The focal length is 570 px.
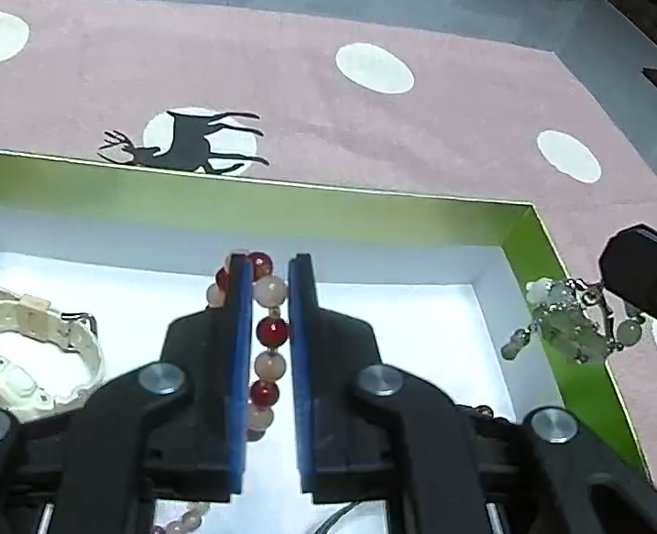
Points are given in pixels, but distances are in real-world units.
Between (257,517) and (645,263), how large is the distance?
174 millimetres

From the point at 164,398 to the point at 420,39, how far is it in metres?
0.514

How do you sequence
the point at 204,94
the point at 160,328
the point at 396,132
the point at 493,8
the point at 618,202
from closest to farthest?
the point at 160,328 < the point at 204,94 < the point at 396,132 < the point at 618,202 < the point at 493,8

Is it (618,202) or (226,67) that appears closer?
(226,67)

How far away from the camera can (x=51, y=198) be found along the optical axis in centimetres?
22.3

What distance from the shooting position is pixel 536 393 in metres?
0.273

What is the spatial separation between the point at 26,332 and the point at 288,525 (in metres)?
0.141

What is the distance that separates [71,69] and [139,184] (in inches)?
7.44

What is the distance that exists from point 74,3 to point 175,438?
42.8 cm

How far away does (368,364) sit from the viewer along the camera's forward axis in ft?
0.308

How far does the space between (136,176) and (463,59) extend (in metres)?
0.408

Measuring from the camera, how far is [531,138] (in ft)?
1.546

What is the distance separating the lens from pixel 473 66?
20.55 inches

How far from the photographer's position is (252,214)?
9.85 inches

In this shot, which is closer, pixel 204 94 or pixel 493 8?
pixel 204 94

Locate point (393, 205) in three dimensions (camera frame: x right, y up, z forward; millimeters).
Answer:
(30, 28, 262)

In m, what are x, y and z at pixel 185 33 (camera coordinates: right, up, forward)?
(-0.114, 0.184, 0.410)

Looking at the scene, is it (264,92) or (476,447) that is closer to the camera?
(476,447)

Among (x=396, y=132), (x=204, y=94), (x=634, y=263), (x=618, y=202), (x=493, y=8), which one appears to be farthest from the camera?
(x=493, y=8)

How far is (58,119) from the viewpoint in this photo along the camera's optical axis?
1.043ft

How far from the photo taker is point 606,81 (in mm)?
1719

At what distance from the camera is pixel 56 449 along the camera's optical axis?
7.5 cm

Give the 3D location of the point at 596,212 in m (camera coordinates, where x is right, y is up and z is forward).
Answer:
(0.225, 0.034, 0.433)
